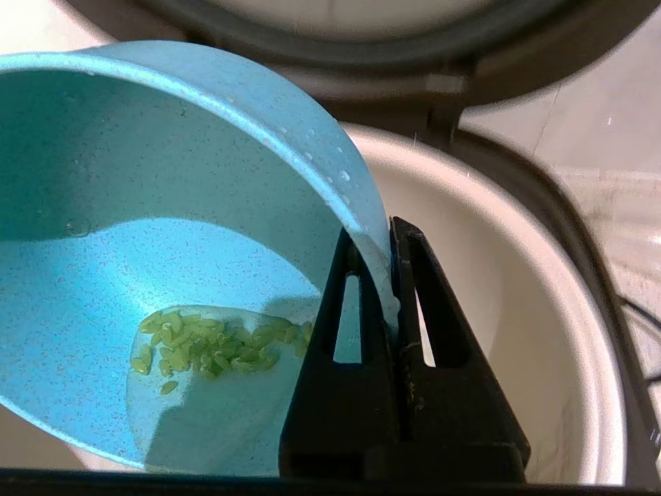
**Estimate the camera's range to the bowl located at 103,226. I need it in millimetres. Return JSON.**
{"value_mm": 160}

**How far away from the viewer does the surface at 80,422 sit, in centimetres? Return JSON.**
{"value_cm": 15}

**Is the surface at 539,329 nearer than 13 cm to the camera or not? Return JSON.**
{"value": false}

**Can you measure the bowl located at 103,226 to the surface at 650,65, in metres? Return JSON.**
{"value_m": 0.40}

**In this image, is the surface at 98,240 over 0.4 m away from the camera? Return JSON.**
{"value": false}

